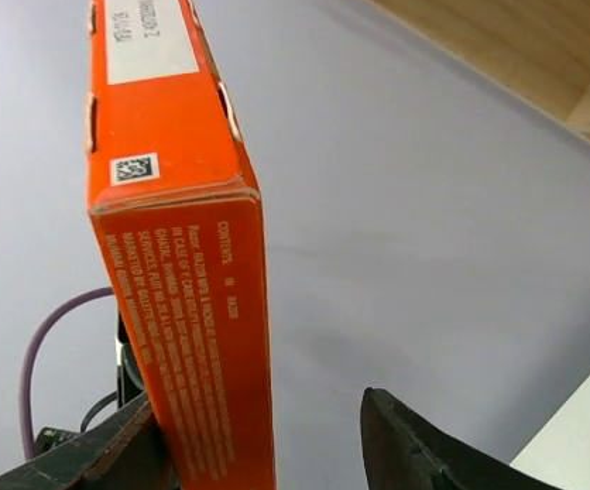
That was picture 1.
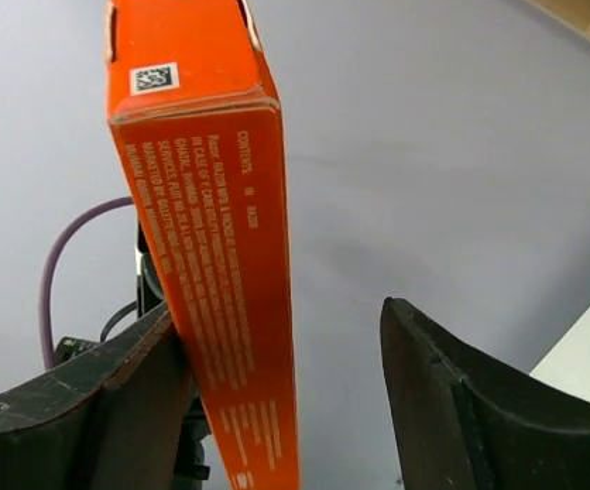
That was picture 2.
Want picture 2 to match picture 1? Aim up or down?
up
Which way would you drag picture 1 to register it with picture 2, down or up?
up
